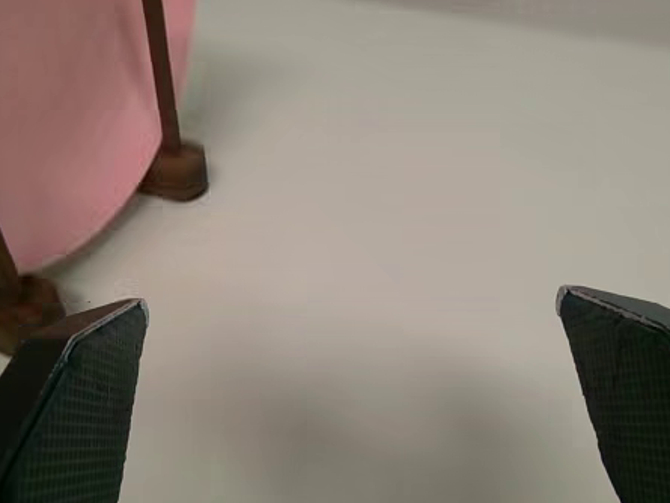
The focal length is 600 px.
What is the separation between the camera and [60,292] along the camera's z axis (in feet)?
0.753

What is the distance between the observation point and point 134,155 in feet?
0.816

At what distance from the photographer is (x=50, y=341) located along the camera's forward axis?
0.233ft

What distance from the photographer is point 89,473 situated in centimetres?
7.2

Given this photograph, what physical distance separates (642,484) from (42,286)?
194 mm

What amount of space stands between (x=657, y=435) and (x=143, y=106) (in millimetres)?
232

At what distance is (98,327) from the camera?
7.8cm

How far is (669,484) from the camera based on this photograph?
2.91 inches

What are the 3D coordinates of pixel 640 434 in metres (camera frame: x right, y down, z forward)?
(0.041, 0.024, 0.080)

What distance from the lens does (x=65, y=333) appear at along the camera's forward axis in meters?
0.073

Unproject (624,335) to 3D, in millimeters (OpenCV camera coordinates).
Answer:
(40, 12, 84)

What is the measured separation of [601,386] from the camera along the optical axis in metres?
0.090

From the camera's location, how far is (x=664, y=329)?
0.251 feet

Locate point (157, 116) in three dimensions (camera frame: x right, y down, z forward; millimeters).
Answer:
(-77, -59, 258)
